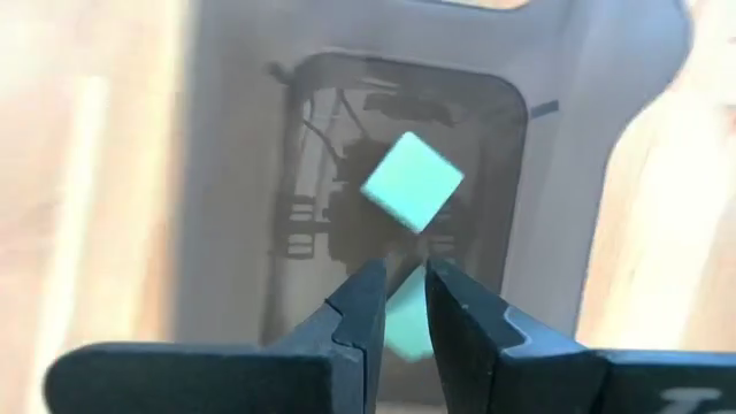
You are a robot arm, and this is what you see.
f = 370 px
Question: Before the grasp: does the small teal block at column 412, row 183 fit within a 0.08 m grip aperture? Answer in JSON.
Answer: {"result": true}

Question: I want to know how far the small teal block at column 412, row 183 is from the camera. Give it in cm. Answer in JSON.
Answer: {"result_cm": 16.0}

